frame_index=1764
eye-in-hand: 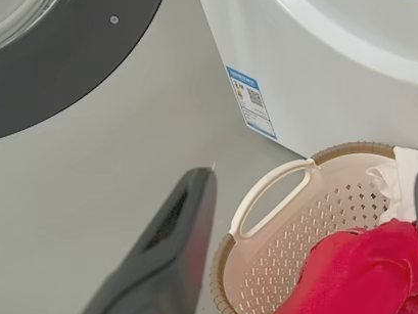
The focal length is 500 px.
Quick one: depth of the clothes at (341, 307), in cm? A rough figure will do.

~40 centimetres

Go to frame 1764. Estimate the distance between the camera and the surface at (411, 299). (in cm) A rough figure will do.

~37 centimetres

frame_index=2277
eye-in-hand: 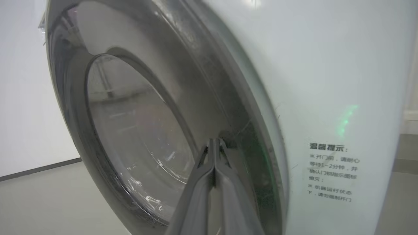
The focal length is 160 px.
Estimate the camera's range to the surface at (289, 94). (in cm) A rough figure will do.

~12 centimetres

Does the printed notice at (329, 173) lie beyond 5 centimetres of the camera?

yes

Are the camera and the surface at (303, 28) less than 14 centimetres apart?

yes

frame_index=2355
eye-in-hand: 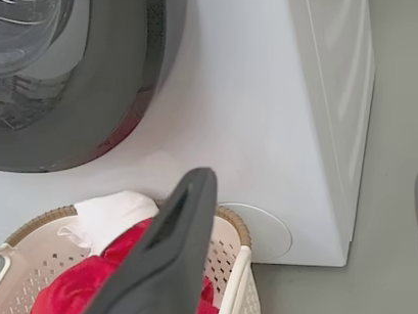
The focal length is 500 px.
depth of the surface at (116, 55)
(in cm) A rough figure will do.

~41 centimetres

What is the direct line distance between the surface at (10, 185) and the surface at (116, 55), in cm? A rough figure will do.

~32 centimetres

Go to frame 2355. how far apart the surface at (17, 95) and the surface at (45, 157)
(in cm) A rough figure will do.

~7 centimetres

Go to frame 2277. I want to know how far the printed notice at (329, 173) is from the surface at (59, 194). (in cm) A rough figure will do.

~147 centimetres

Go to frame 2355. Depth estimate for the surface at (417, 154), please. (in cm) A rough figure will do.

~69 centimetres

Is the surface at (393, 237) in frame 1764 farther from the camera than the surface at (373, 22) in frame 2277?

yes

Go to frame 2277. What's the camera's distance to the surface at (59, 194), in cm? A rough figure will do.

~101 centimetres

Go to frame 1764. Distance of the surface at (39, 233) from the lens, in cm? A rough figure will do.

~80 centimetres

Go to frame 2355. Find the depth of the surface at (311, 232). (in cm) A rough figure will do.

~55 centimetres

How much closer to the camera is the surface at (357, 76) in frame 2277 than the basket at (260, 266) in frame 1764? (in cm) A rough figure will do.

40 centimetres

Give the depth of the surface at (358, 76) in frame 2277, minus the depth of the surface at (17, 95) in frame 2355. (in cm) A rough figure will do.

-40 centimetres

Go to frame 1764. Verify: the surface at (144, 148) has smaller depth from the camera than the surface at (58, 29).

no

